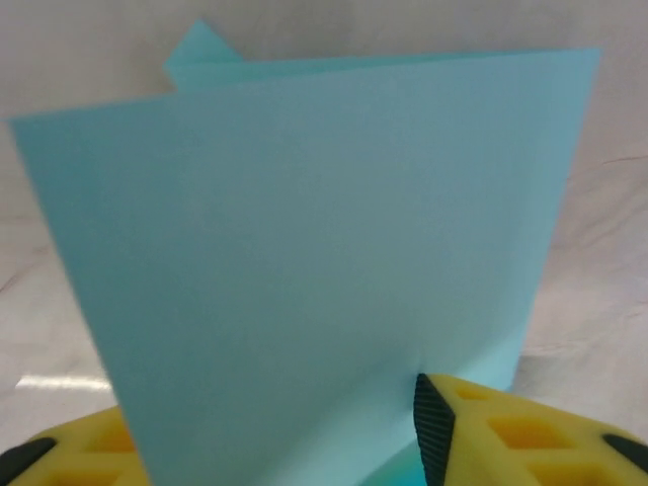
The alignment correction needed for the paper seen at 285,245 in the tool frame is 0.007 m to the left and 0.045 m up.
